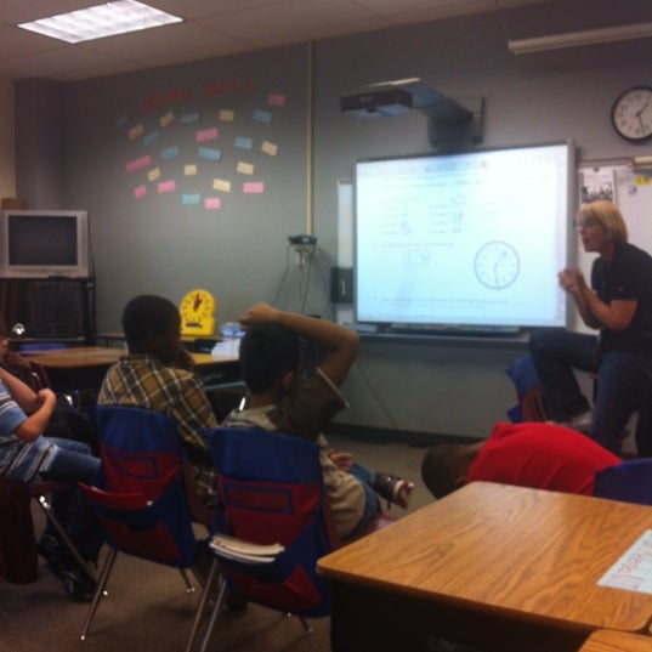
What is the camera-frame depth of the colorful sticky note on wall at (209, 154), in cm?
651.2
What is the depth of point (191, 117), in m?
6.586
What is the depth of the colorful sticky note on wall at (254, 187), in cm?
631.6
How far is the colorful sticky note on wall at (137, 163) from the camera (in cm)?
693.4
